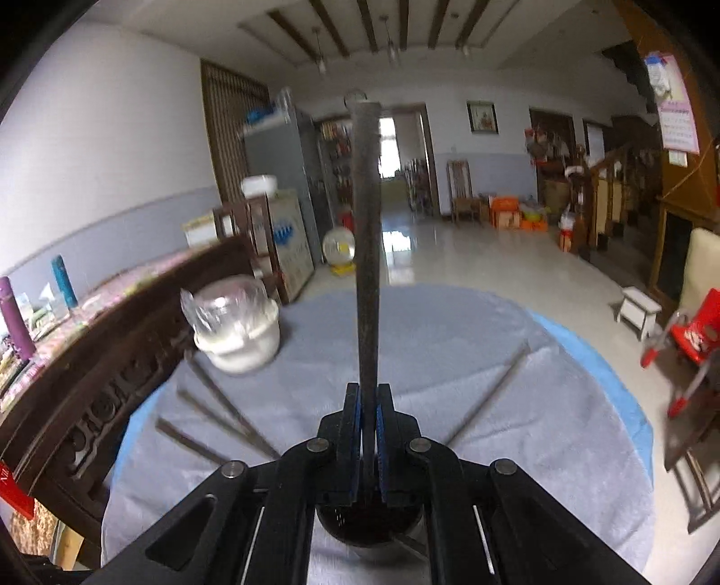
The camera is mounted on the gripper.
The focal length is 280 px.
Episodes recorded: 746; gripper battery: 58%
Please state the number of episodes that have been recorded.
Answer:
A total of 746 episodes have been recorded.
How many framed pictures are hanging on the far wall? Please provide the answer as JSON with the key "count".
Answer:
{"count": 1}
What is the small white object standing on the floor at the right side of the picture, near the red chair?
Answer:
A small stool
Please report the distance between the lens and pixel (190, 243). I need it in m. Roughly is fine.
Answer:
roughly 1.6 m
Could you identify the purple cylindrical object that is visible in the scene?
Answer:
The purple cylindrical object appears to be a bottle.
